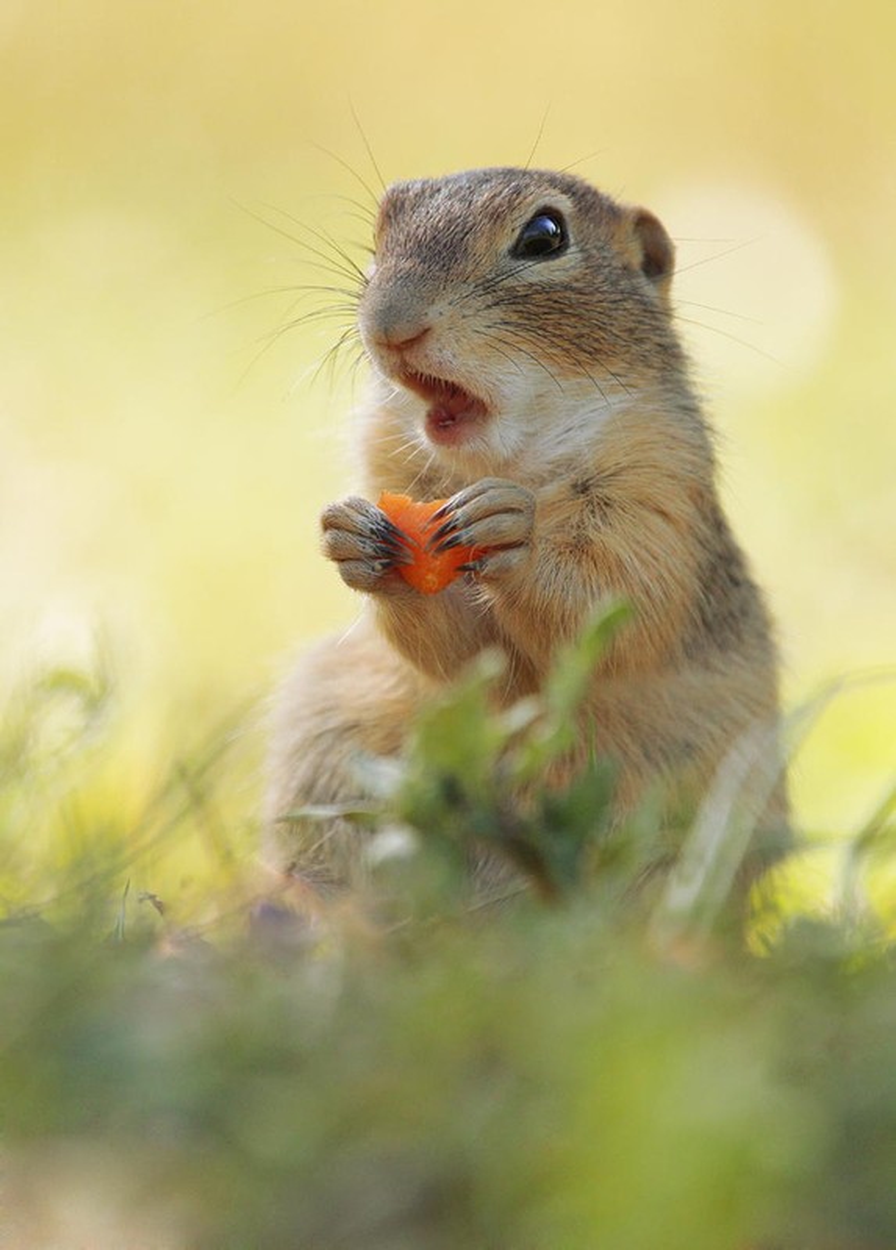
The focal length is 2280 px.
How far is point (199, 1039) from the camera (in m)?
0.196
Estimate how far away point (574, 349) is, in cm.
38.0
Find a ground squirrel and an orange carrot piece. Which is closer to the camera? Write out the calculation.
Ground squirrel: at (530, 488), depth ≈ 37.0 cm
Orange carrot piece: at (418, 538), depth ≈ 33.3 cm
Comparison: 33.3 < 37.0
Answer: orange carrot piece
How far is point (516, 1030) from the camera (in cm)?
19.5
